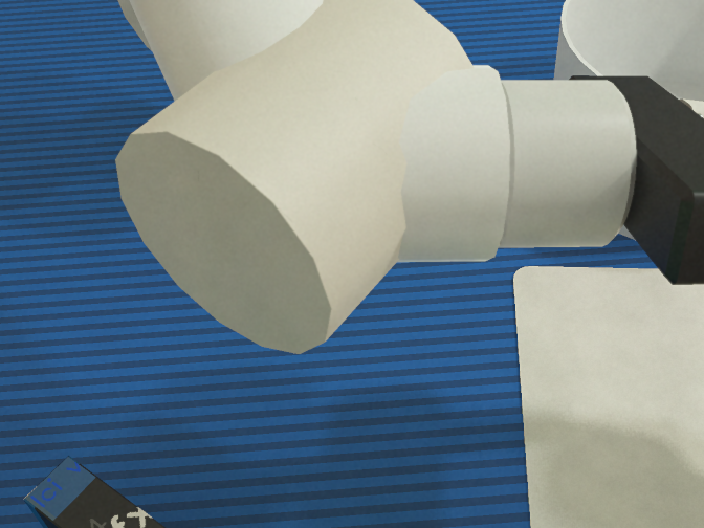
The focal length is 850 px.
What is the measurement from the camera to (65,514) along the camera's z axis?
391mm

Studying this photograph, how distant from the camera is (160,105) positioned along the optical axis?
2.375 feet

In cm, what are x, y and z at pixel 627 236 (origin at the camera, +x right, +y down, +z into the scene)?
(19.3, -1.9, 59.4)

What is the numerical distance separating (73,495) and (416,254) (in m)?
0.204

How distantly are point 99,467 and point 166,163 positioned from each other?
267 millimetres

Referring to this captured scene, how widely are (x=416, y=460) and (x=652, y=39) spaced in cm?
40.5

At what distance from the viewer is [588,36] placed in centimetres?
65.1

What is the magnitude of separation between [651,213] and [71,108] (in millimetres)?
560

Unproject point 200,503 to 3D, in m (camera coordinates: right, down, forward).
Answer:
(-0.084, 0.133, 0.475)

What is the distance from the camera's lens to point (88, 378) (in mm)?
536

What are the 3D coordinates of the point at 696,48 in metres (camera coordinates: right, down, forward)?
(0.276, -0.173, 0.679)

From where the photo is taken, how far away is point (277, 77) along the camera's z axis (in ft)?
0.959

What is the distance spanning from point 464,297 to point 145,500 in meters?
0.237

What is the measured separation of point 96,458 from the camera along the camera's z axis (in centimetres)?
49.8

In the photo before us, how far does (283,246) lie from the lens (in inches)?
10.93

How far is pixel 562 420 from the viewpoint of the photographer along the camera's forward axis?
1.628 ft

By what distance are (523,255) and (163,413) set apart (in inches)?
10.29

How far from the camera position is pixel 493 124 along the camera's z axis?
11.90 inches
